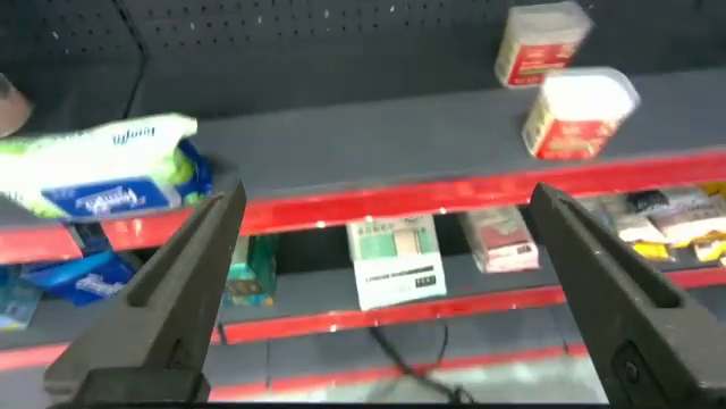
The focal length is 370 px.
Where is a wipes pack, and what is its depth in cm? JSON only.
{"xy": [119, 168], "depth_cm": 32.9}
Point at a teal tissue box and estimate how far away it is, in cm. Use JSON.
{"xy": [251, 288], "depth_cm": 65.7}
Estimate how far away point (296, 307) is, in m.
0.725
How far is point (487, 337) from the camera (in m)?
1.045
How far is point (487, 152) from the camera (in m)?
0.426
